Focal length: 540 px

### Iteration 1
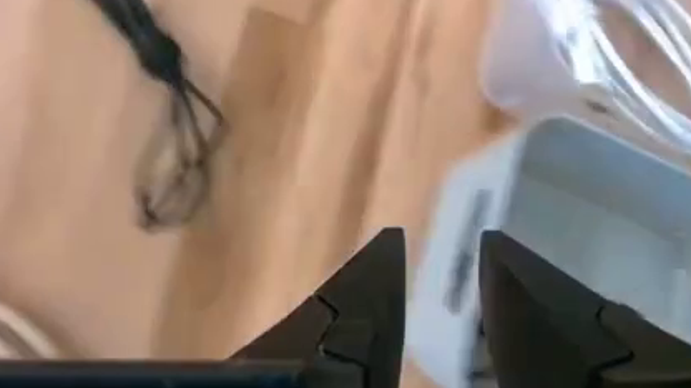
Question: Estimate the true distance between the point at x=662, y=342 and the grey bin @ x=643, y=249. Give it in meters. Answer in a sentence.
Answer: They're about 0.315 m apart.

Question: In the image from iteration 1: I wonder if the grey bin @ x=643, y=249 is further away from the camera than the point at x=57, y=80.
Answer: yes

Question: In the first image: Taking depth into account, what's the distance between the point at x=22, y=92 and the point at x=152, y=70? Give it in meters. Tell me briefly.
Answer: approx 0.055 m


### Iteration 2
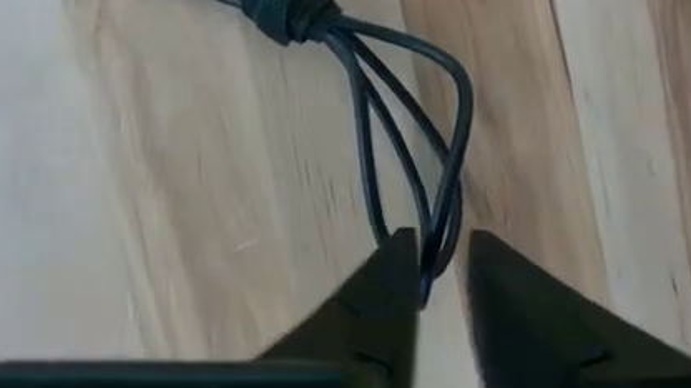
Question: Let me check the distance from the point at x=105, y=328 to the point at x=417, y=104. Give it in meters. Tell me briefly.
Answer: 0.103 m or so.

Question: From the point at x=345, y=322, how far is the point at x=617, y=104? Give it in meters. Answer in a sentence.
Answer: It's about 0.119 m.

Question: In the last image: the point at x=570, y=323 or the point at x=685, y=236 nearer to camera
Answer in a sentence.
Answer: It looks like the point at x=570, y=323 is nearer.

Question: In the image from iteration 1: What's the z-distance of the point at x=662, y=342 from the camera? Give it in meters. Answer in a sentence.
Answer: Its depth is about 0.060 m.


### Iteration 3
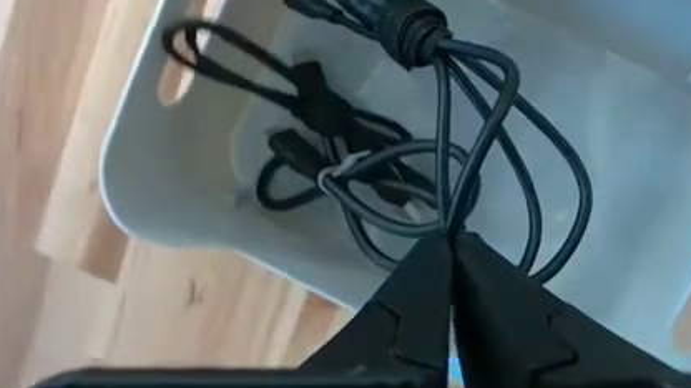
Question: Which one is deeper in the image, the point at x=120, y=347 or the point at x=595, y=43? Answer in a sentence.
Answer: That would be the point at x=120, y=347.

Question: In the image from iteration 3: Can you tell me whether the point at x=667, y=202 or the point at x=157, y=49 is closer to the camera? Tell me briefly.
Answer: The point at x=157, y=49.

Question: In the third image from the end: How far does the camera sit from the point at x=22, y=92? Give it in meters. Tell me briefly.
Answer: Approximately 0.246 m.


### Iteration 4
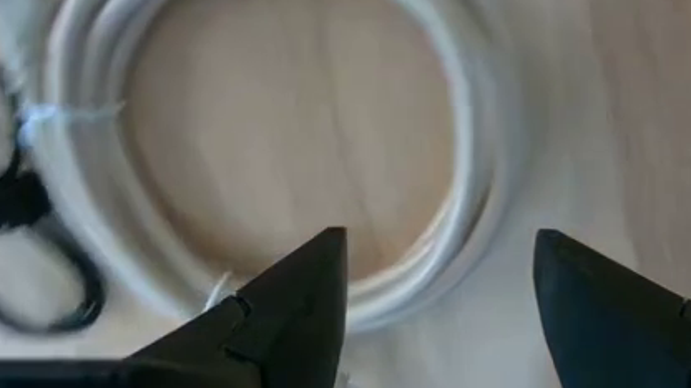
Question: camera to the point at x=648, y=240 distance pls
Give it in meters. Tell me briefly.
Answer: Around 0.164 m.

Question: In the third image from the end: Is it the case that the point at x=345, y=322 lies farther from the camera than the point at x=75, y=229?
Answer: no

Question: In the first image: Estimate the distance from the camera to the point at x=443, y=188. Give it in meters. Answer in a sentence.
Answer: Its depth is about 0.300 m.

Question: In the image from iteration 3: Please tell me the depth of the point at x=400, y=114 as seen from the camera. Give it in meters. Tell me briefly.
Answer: 0.229 m.

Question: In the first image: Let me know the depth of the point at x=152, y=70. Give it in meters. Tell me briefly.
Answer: Around 0.248 m.

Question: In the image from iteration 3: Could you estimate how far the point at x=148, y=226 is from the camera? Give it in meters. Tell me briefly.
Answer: Approximately 0.179 m.

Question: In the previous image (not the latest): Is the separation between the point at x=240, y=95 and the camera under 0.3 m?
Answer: yes

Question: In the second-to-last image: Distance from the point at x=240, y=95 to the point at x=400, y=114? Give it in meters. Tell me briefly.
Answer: roughly 0.068 m

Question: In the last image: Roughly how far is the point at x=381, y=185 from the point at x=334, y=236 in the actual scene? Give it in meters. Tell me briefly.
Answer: Roughly 0.069 m.

